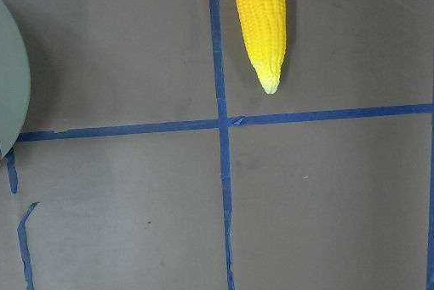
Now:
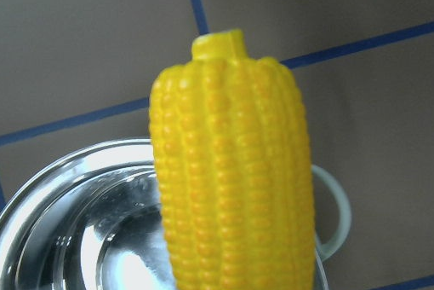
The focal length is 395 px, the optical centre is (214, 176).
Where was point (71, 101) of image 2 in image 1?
out of view
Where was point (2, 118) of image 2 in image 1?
out of view
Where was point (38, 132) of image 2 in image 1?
out of view
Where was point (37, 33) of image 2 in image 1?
out of view
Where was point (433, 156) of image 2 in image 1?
[162, 16]
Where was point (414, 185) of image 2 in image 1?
[143, 41]
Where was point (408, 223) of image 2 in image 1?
[133, 74]
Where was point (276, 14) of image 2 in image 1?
out of view
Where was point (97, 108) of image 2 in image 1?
out of view
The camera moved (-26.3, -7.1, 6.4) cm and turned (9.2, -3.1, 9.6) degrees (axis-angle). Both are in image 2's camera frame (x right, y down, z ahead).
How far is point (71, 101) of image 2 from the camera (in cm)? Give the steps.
Same point in image 1: out of view, so can't triangulate
Depth by eye ≈ 39.2 cm
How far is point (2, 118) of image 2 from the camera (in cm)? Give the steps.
Same point in image 1: out of view, so can't triangulate
Depth by eye ≈ 39.6 cm
